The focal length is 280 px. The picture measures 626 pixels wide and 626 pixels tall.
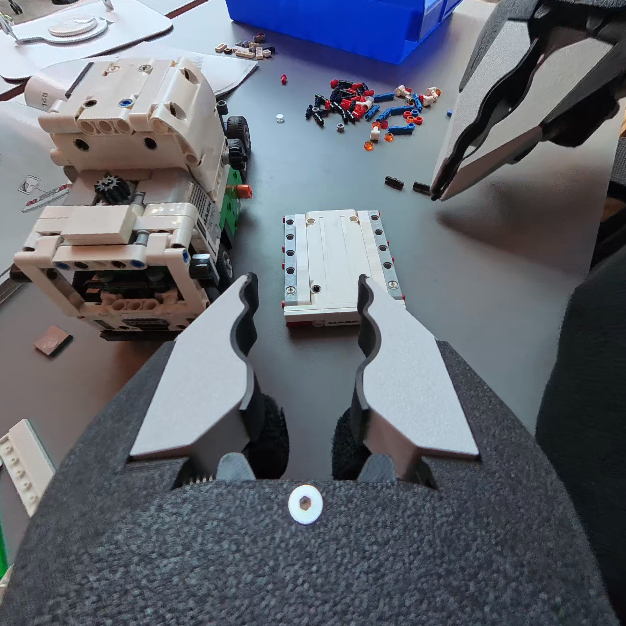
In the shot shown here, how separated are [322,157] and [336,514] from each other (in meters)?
0.28

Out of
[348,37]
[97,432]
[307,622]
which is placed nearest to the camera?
[307,622]

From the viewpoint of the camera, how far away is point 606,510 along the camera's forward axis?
12.0cm

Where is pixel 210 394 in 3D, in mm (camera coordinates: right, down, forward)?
(-27, 22, 75)

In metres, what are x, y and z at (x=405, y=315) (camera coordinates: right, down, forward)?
(0.035, 0.001, 0.106)

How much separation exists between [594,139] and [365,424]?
1.204 feet

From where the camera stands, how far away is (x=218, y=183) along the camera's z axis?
0.16 metres

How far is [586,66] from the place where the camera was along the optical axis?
15.2 centimetres

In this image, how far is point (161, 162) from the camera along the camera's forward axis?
13.7 centimetres

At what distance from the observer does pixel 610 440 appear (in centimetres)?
12.9

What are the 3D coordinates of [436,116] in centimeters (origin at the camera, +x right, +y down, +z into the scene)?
(12.4, -19.9, 28.4)

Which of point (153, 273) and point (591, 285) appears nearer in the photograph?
point (153, 273)

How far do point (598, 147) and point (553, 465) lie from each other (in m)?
0.29

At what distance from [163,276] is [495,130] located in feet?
0.72

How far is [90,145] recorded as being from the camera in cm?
12.9

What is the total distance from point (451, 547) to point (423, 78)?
0.42m

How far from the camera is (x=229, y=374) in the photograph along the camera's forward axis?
81 mm

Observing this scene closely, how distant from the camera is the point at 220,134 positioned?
0.17 meters

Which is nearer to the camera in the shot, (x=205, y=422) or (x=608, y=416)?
(x=205, y=422)

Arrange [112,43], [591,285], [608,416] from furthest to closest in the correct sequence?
[112,43] → [591,285] → [608,416]

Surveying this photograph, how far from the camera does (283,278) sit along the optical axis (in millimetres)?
198

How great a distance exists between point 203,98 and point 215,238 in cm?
7.3

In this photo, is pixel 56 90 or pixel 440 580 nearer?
pixel 440 580
